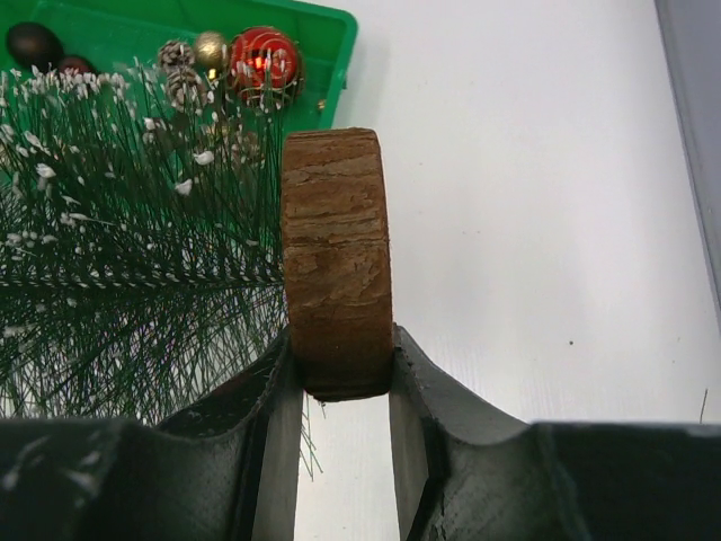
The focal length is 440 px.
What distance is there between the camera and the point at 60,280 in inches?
5.59

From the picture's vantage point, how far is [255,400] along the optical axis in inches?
3.31

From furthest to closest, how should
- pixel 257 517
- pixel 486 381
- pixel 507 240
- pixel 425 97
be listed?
pixel 425 97
pixel 507 240
pixel 486 381
pixel 257 517

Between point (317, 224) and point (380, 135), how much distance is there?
1.257 ft

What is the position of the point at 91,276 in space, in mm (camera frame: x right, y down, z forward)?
(-88, 1, 143)

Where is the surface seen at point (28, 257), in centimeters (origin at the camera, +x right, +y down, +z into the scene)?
(-10.6, -0.5, 13.9)

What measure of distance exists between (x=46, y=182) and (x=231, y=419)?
110mm

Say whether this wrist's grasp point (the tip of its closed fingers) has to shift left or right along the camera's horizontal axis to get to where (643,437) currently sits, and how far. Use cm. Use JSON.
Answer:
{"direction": "right", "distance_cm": 2.6}

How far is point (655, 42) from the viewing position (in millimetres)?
510

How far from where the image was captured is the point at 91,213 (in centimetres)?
13.9

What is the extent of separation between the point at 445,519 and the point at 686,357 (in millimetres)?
469

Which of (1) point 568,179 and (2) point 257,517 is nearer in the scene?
(2) point 257,517

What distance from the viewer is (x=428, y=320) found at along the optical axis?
41.7 centimetres

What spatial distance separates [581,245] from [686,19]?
337 mm

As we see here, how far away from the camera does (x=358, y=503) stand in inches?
14.78

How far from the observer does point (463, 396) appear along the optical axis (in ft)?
0.290

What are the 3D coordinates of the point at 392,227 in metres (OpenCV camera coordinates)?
(0.032, -0.047, 0.439)

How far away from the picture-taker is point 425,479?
0.063 m

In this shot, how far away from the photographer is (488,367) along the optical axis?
40.8cm

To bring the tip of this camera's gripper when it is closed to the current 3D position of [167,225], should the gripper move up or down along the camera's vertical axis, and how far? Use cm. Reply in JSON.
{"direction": "up", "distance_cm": 3.6}

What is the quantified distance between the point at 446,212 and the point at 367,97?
15.4cm

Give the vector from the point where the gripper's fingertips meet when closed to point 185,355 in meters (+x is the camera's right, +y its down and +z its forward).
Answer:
(-0.057, 0.008, 0.002)

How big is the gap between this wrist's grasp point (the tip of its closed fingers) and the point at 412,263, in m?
0.288

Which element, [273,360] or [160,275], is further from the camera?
[160,275]

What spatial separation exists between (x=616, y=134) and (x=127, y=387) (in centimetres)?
52.2

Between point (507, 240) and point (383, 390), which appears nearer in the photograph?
point (383, 390)

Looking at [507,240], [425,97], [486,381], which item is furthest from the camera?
[425,97]
